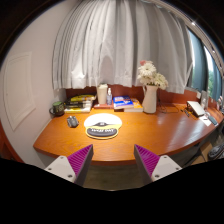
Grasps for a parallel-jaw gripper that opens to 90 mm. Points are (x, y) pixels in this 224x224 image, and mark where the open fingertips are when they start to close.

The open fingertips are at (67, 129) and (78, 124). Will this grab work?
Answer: No

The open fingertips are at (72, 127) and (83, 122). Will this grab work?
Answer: No

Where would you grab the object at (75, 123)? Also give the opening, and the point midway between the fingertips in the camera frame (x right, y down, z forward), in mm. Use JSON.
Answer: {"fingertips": [[67, 125], [78, 120]], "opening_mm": 82, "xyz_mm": [-248, 71, 512]}

